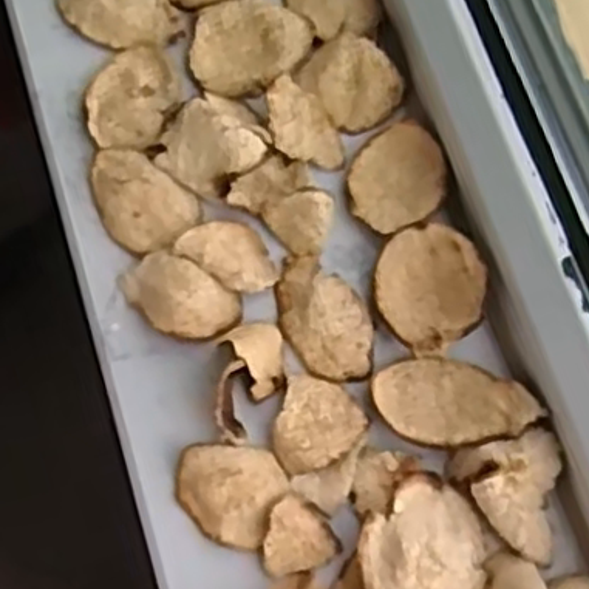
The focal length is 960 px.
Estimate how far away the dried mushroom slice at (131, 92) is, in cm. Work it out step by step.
Opposite edges: (139, 46), (139, 151)
Actual size ≈ 4.4 cm
Size in pixels = 151 − 46 = 105 px
Distance from the camera = focal length × actual size / size in pixels = 960 × 4.4 / 105 = 40.2 cm
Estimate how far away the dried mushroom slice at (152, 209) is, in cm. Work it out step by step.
Opposite edges: (96, 152), (189, 229)
Actual size ≈ 4.9 cm
Size in pixels = √((189 − 96)² + (229 − 152)²) = 121 px
Distance from the camera = focal length × actual size / size in pixels = 960 × 4.9 / 121 = 38.9 cm
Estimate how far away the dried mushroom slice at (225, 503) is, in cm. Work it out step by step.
Opposite edges: (175, 489), (288, 489)
Actual size ≈ 4.2 cm
Size in pixels = 288 − 175 = 113 px
Distance from the camera = focal length × actual size / size in pixels = 960 × 4.2 / 113 = 35.7 cm
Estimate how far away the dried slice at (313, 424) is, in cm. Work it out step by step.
Opposite edges: (303, 373), (303, 474)
Actual size ≈ 3.8 cm
Size in pixels = 474 − 373 = 101 px
Distance from the camera = focal length × actual size / size in pixels = 960 × 3.8 / 101 = 36.1 cm
